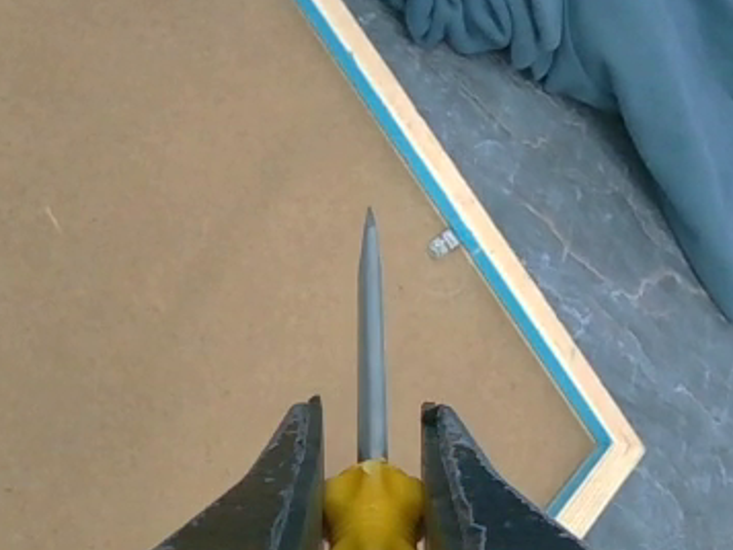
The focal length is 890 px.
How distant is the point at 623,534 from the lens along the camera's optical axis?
388mm

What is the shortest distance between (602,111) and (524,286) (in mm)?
138

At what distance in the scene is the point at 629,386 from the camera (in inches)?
16.51

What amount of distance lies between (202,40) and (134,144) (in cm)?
5.5

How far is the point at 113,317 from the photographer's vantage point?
0.955 ft

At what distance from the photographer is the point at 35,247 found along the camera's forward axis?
28.4 cm

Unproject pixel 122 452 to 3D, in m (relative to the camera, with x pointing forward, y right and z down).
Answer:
(0.279, -0.077, 0.056)

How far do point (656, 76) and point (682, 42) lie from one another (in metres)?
0.06

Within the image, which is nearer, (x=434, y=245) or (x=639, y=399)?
(x=434, y=245)

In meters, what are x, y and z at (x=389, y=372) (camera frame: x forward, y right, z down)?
(0.339, 0.009, 0.038)

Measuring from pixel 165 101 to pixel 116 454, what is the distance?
0.13m

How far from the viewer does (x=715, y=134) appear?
1.536ft

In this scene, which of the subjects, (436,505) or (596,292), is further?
(596,292)

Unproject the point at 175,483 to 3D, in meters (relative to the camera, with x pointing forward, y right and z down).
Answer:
(0.284, -0.061, 0.067)

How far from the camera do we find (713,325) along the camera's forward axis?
468 mm

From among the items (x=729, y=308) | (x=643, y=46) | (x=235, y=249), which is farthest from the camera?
(x=729, y=308)

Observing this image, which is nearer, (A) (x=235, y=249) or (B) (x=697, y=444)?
(A) (x=235, y=249)

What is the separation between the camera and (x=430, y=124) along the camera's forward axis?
40.2 centimetres

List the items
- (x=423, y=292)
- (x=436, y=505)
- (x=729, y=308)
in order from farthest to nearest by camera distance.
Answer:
(x=729, y=308) > (x=423, y=292) > (x=436, y=505)

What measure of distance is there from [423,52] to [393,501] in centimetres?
33.0

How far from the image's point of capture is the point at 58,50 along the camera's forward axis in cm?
30.6

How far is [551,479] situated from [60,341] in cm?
20.6

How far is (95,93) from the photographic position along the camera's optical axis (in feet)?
1.01
